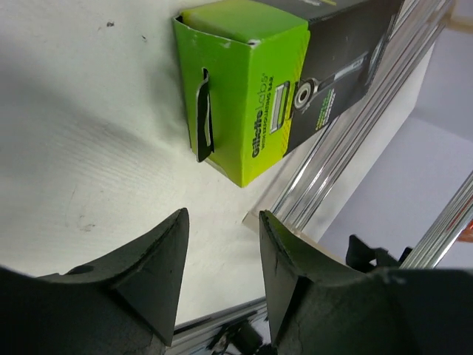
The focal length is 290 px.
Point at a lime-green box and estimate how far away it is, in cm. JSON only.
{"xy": [242, 48], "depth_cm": 13.3}
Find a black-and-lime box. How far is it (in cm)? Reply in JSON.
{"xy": [271, 68], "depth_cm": 15.0}
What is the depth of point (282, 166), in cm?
37.5
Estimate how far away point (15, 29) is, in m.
0.111
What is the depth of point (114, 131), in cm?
16.7
